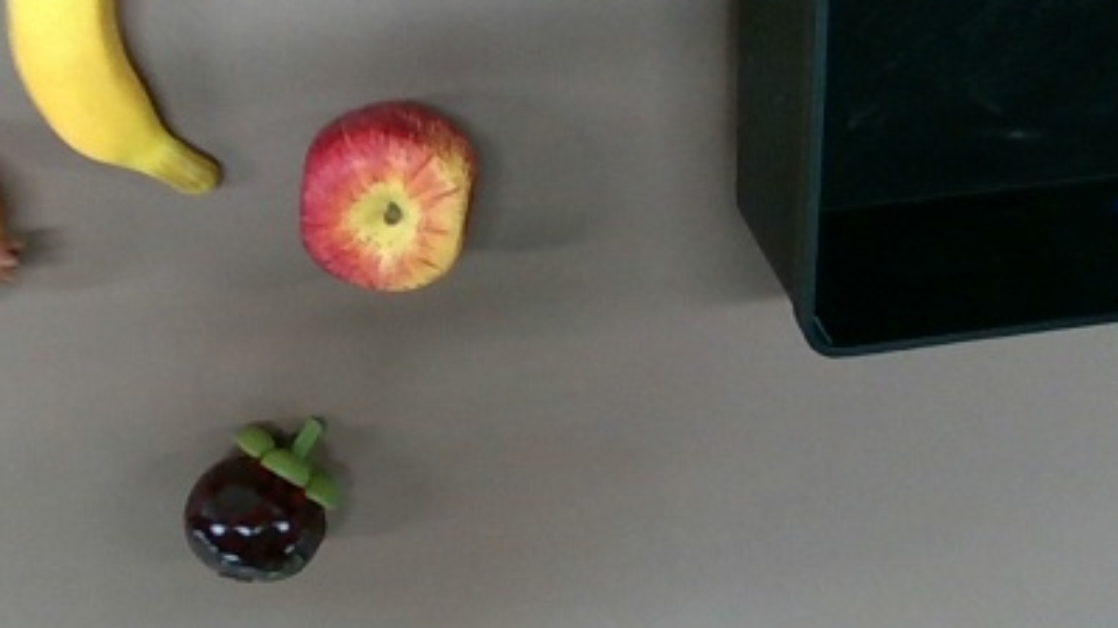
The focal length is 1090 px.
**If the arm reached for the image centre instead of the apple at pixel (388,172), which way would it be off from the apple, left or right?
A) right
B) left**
A

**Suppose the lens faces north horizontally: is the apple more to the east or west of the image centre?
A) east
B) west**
B

